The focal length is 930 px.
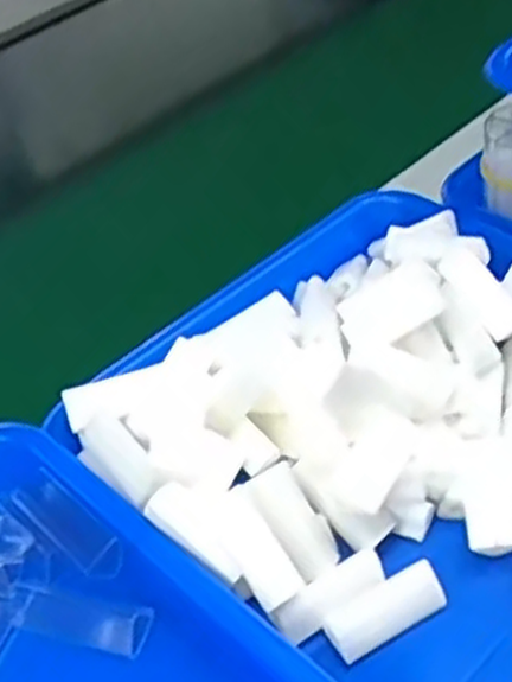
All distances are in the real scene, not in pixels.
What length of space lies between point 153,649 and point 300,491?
0.082m

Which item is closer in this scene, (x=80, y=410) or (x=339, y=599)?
(x=339, y=599)

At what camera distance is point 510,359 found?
16.39 inches

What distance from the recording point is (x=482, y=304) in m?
0.421

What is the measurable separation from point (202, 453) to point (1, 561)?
0.091 meters

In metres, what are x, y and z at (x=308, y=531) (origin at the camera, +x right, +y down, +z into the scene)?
(0.021, 0.075, 0.361)

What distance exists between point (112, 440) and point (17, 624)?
81 millimetres

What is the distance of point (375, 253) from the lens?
484 millimetres

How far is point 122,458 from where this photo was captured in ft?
1.264

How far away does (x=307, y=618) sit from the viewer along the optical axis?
13.59 inches

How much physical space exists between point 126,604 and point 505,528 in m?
0.151

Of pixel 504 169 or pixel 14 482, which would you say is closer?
pixel 14 482

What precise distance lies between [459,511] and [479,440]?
0.030 metres

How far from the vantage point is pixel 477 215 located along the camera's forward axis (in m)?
0.478

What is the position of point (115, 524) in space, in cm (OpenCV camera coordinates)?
(-5.5, 7.3, 36.6)

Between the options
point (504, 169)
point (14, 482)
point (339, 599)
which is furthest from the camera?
point (504, 169)

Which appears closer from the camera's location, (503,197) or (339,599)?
(339,599)

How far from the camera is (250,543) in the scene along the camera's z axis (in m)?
0.344

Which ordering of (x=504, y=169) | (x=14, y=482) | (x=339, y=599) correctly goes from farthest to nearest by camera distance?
(x=504, y=169), (x=14, y=482), (x=339, y=599)

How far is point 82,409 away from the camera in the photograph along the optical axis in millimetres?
401

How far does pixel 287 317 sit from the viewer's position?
1.446 feet

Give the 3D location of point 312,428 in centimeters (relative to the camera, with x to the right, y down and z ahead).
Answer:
(2.3, 3.5, 36.6)
